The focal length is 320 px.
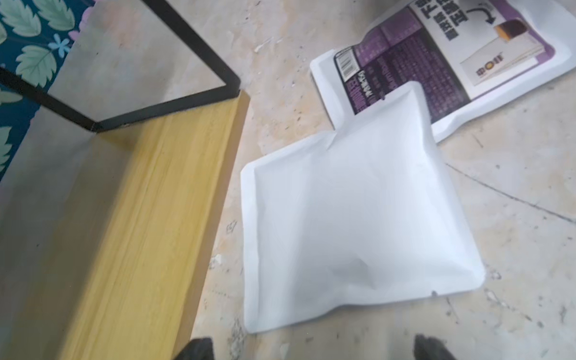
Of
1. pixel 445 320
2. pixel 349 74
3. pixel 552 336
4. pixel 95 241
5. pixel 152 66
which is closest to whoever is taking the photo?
pixel 552 336

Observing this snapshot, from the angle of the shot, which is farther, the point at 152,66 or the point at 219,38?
the point at 152,66

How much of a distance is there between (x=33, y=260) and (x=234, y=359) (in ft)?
0.923

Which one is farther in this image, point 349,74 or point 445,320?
point 349,74

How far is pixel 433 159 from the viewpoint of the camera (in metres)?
0.147

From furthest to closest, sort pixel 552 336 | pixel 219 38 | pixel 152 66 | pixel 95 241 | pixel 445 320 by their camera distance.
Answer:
1. pixel 152 66
2. pixel 219 38
3. pixel 95 241
4. pixel 445 320
5. pixel 552 336

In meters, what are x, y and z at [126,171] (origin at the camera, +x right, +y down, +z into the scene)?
(-0.143, -0.008, 0.305)

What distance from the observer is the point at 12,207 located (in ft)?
1.452

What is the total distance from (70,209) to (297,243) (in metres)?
0.262

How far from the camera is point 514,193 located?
13.5cm

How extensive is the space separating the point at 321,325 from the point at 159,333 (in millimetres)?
108

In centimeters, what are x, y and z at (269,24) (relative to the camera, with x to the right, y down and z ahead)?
(-1.5, -13.1, 29.0)

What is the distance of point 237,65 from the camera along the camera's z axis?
0.289m

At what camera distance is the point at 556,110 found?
0.138 metres

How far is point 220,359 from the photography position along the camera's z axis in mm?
186

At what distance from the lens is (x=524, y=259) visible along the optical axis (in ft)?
0.409

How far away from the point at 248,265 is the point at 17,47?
1.863 feet

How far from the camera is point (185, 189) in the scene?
0.249 metres

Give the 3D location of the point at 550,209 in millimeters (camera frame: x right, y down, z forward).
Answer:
(111, 12, 125)

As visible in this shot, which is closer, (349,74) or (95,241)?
(349,74)

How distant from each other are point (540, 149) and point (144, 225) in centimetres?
25.9

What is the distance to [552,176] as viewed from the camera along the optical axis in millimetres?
129

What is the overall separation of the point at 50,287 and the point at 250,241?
207mm
